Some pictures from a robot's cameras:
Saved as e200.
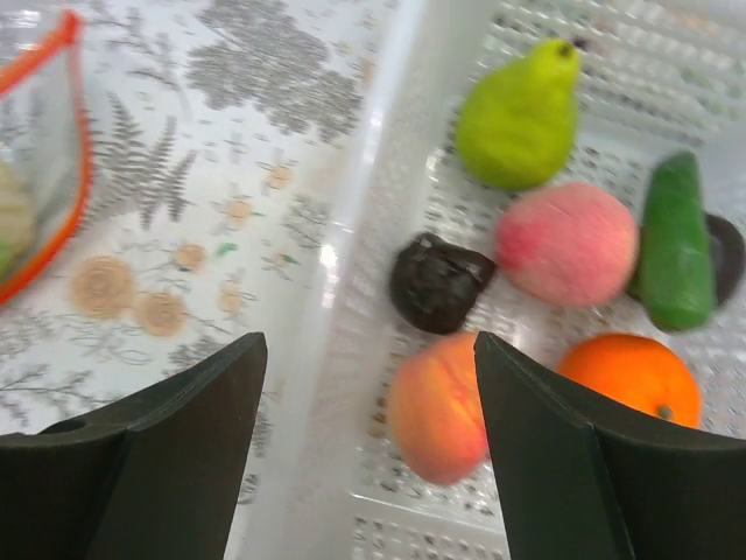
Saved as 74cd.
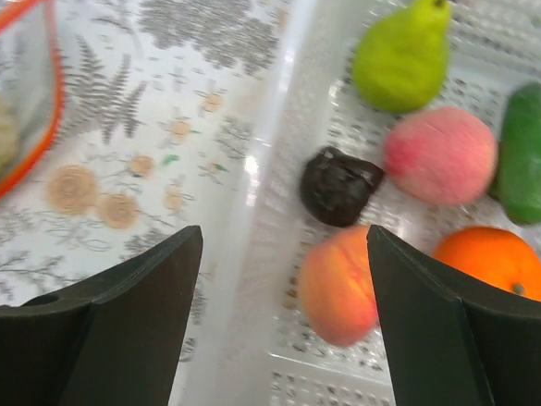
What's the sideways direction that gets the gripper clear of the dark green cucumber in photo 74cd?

left

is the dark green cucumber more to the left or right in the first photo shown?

right

